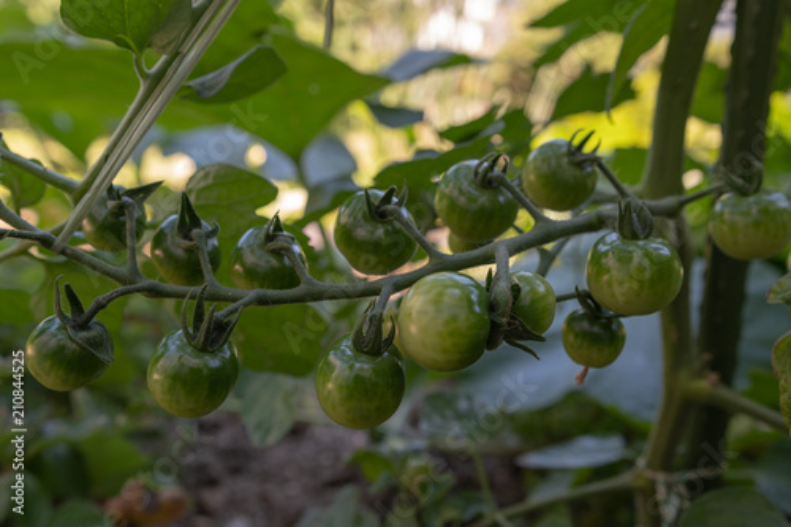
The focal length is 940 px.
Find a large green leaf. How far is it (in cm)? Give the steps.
Position in the image: (285, 98)
Edge pixels: (160, 122), (386, 79)
Span in pixels = √((386 − 160)² + (122 − 79)²) = 230 px
Physical span ≈ 11.0 cm
Depth = focal length × physical span / span in pixels = 940 × 11.0 / 230 = 45.0 cm
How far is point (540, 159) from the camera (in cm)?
28.6
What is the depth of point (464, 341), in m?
0.226
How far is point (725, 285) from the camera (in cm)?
38.5
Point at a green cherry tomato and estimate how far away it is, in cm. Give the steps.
Position in the image: (445, 322)
Edge pixels: (432, 369), (456, 272)
Span in pixels = √((456 − 432)² + (369 − 272)²) = 100 px
Physical span ≈ 2.4 cm
Depth = focal length × physical span / span in pixels = 940 × 2.4 / 100 = 22.6 cm
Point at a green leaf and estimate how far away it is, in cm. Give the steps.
Position in the image: (429, 165)
Edge pixels: (377, 185), (489, 143)
Span in pixels = √((489 − 377)² + (185 − 143)²) = 120 px
Physical span ≈ 4.2 cm
Depth = focal length × physical span / span in pixels = 940 × 4.2 / 120 = 32.9 cm
